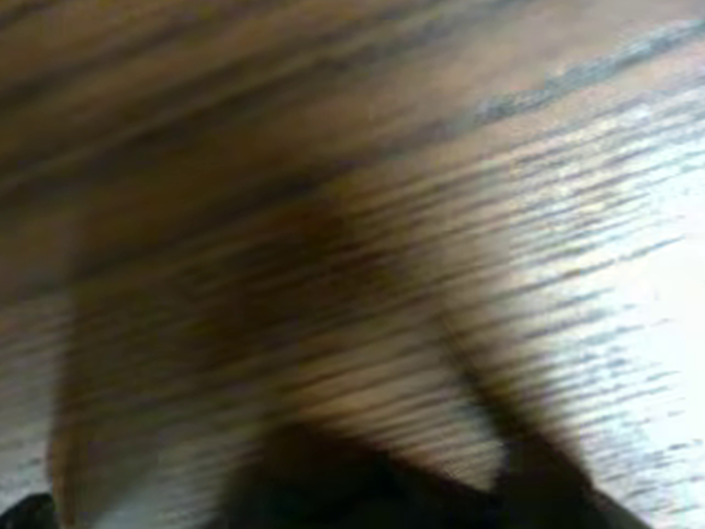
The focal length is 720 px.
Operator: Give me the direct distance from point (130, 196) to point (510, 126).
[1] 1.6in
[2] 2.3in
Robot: 1
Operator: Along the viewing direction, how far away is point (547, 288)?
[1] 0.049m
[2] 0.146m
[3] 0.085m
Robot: 3
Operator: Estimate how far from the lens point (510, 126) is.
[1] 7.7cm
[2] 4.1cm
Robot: 1
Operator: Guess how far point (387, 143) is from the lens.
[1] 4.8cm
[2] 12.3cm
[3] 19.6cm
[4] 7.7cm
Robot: 4
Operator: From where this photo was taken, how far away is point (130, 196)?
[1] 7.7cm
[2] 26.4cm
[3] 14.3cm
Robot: 1
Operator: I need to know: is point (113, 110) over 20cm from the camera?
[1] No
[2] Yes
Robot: 1
